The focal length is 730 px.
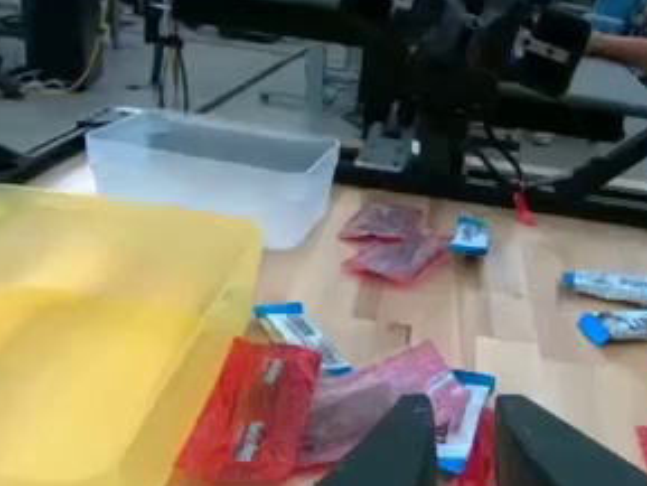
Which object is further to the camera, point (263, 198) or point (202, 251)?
point (263, 198)

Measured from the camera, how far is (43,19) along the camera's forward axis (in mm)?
4431

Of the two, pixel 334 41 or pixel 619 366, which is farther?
pixel 334 41

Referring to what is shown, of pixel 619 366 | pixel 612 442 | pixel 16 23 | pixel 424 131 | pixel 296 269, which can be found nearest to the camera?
pixel 612 442

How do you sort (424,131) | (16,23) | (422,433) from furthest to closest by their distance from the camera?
(16,23), (424,131), (422,433)

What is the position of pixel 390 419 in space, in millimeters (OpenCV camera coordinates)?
(9, 24, 95)

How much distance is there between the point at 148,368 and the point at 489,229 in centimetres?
33.4

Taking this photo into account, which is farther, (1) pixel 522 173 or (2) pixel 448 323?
(1) pixel 522 173

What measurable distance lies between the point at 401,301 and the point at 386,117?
458mm

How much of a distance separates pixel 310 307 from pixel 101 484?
0.262 m

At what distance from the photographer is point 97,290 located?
49.5cm

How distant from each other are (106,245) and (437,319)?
22.5 cm

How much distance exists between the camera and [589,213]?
2.370 feet

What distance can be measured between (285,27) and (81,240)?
68.9 centimetres

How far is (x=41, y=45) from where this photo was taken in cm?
448.6

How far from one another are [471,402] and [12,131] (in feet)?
12.311

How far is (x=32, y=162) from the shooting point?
680mm

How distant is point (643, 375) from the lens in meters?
0.450

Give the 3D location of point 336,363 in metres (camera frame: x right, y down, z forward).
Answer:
(0.009, 0.071, 0.423)

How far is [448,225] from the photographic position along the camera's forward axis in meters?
0.673

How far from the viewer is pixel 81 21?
14.532ft

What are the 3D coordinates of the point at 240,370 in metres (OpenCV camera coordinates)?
(-0.045, 0.071, 0.402)

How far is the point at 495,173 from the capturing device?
0.752m
